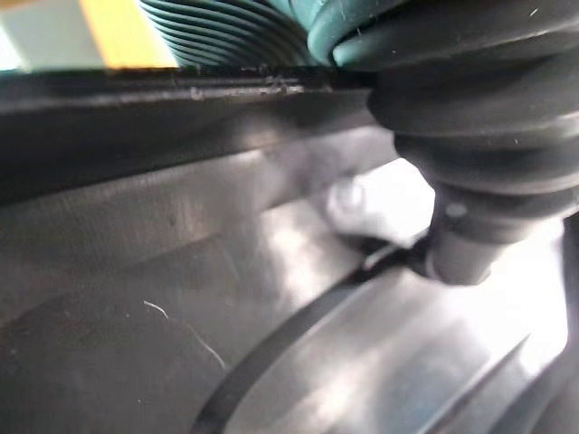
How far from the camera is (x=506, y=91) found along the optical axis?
0.189 ft

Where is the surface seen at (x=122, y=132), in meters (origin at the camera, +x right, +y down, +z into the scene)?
(-0.033, -0.017, 0.052)

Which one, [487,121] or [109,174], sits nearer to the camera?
[487,121]

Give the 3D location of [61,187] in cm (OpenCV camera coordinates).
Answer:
(-7.8, -1.3, 9.1)

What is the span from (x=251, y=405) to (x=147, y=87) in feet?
0.391

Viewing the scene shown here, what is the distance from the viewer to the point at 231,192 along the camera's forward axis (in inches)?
4.24

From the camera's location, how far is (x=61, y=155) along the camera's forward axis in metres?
0.059

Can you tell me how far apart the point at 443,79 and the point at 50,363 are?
0.153 metres

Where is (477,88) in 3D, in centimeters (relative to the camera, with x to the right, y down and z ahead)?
(3.9, -3.0, 6.0)

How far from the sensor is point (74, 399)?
100 millimetres

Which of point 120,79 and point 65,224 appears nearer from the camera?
point 120,79

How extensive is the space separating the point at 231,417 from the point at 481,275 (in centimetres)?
12.0

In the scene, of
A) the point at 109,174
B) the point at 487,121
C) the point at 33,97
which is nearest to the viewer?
the point at 33,97

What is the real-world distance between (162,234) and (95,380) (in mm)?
58

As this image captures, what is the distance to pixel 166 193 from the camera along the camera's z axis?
0.100 metres

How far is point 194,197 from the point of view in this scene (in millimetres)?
105

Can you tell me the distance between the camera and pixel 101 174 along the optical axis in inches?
3.43

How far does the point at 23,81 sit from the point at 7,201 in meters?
0.054

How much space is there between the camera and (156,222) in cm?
10.6

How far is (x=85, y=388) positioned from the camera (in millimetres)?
100

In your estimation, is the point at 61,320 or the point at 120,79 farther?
the point at 61,320

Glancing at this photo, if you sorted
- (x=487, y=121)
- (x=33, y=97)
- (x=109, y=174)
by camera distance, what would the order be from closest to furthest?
(x=33, y=97) → (x=487, y=121) → (x=109, y=174)
